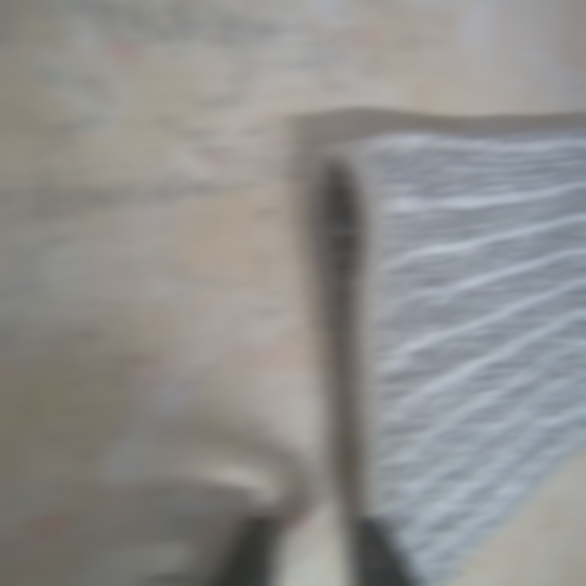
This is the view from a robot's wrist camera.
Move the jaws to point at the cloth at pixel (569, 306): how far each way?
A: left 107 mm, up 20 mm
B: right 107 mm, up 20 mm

B: right 107 mm, up 20 mm

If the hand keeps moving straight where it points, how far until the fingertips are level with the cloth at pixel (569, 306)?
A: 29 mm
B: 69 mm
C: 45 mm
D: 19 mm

B: 69 mm

